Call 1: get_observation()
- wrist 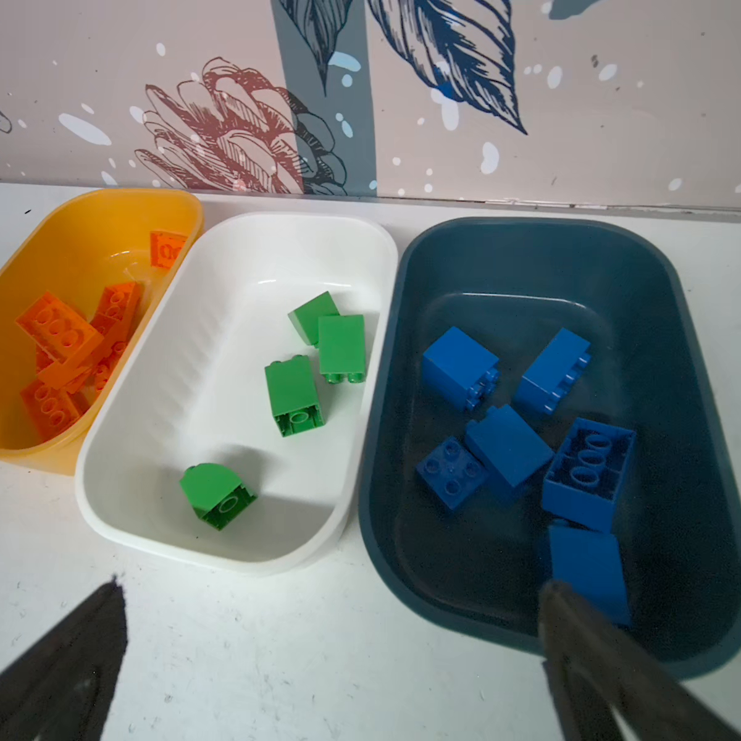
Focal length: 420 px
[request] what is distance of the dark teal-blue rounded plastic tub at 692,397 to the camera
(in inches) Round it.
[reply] 8 in
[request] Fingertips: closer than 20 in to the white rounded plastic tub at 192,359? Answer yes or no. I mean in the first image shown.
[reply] Yes
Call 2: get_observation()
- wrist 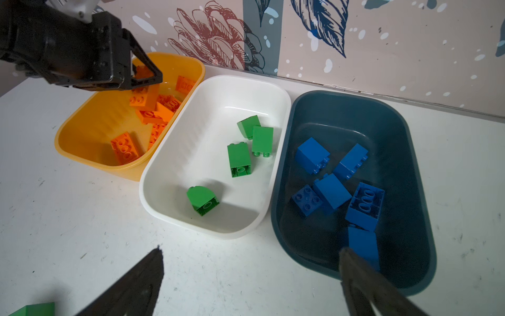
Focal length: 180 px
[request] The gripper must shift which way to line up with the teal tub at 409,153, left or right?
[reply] Right
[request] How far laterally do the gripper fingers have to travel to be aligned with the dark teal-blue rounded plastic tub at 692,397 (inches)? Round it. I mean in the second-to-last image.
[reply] 7 in to the right
